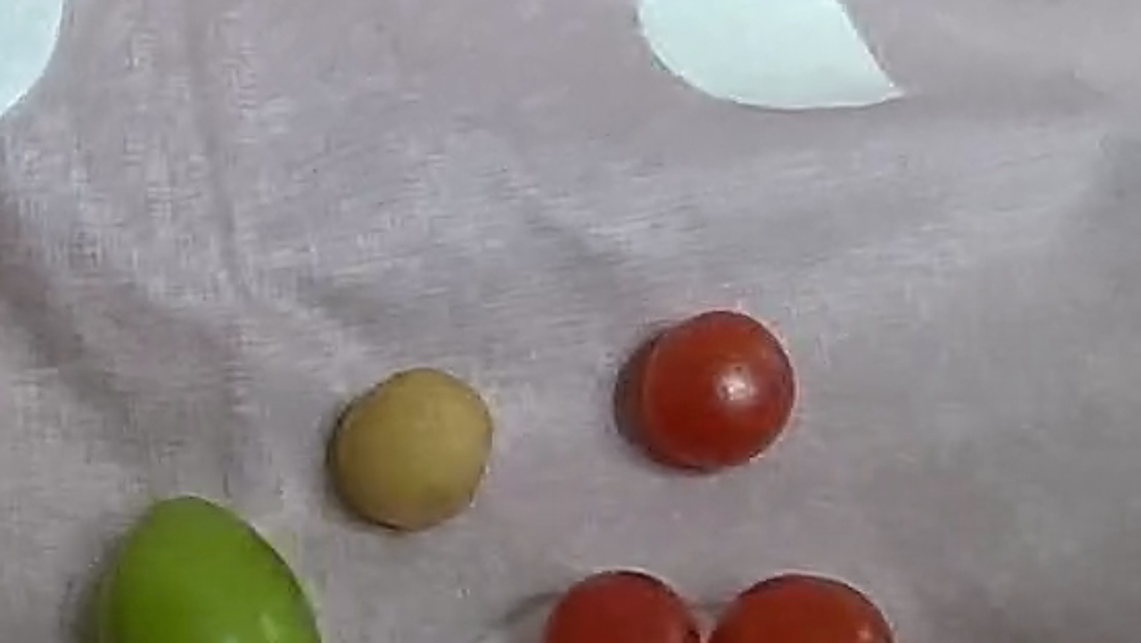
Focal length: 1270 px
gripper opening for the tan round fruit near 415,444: 2.5 centimeters
